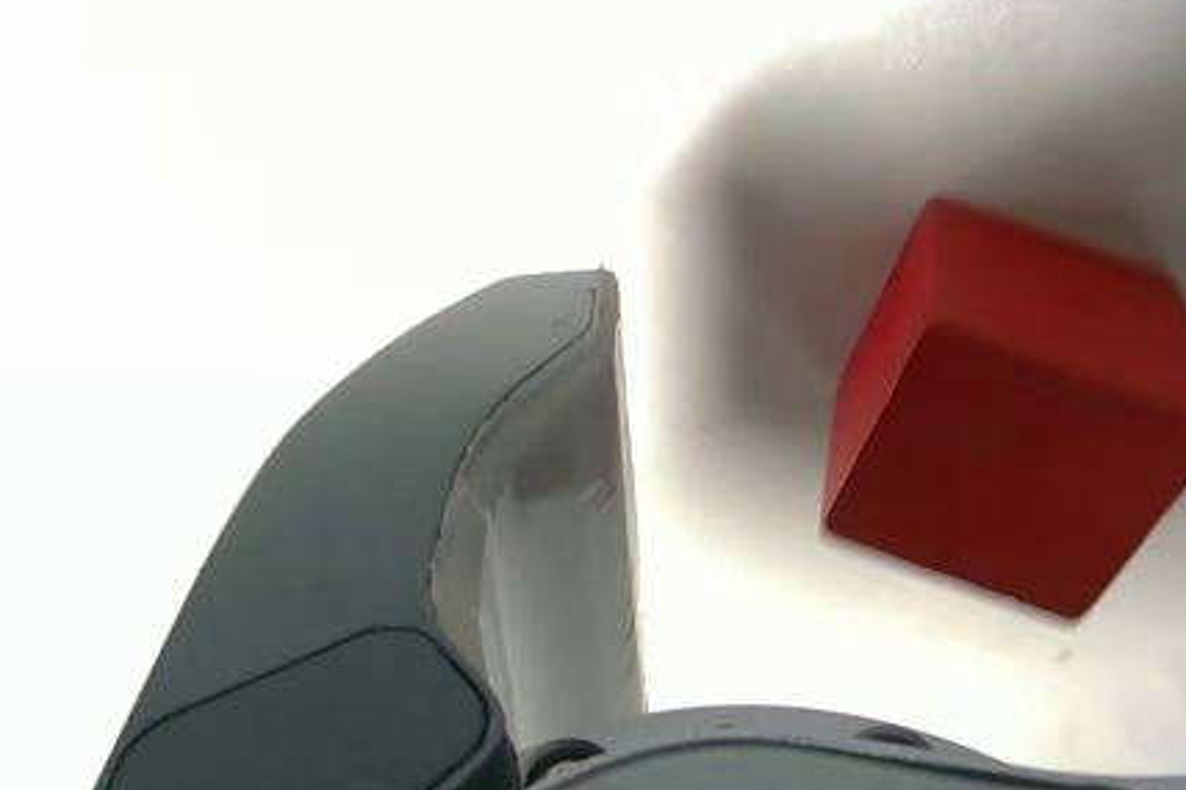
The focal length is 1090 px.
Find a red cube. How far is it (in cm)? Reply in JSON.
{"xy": [1032, 406], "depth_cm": 14.1}
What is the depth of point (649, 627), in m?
0.237
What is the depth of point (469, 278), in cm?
20.0
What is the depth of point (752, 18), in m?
0.162
